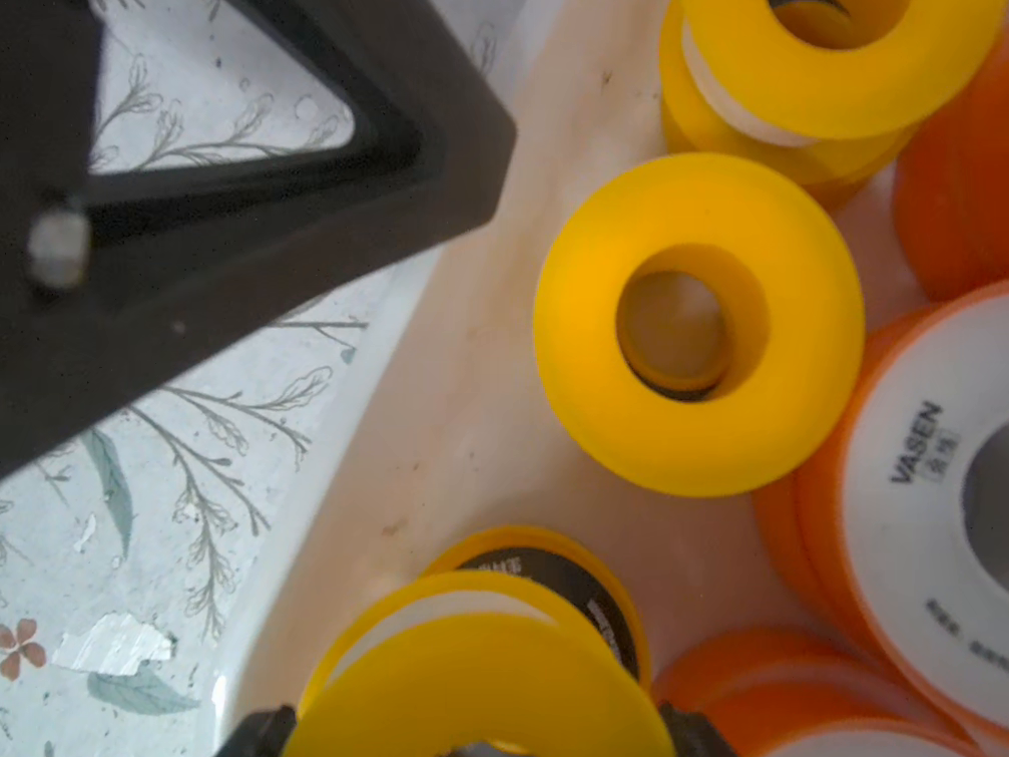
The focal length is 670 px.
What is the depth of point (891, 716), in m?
0.111
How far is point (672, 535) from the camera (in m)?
0.160
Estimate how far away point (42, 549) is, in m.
0.179
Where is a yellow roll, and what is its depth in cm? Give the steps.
Pixel: (704, 216)
Edge pixels: (533, 325), (863, 325)
Apparent span = 863 - 533 = 330 px
Actual span ≈ 5.7 cm
Depth = focal length * actual span / apparent span = 670 * 5.7 / 330 = 11.6 cm
